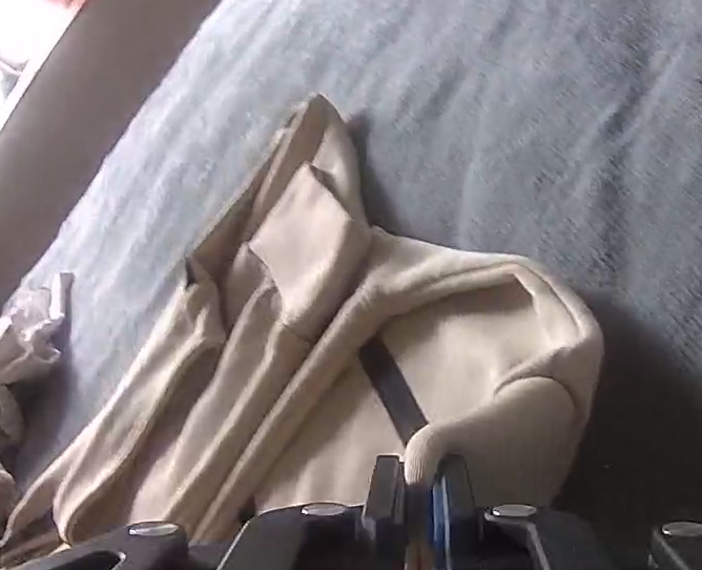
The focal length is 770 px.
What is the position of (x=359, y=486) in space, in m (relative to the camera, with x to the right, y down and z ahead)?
(0.003, 0.085, 0.325)

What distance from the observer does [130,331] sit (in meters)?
0.657

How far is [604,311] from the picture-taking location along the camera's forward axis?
0.269m

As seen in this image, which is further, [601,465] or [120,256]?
[120,256]

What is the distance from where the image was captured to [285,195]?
1.547 ft

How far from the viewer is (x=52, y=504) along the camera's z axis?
55.3 centimetres

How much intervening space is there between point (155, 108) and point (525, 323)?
2.718ft

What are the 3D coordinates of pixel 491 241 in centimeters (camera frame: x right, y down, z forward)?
(6.1, -1.9, 33.9)

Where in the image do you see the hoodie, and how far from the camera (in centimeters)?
(365, 344), 37.0 centimeters

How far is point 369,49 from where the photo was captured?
546 millimetres

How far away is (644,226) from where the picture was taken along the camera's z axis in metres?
0.271

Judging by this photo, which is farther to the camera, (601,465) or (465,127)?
(465,127)

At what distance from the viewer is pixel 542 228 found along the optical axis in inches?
12.42

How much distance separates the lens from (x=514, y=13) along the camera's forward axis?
0.416m

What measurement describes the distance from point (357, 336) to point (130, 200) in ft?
1.881

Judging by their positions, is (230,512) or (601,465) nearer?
(601,465)

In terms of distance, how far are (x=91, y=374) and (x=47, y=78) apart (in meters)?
1.219

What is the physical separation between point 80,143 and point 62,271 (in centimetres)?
86.4
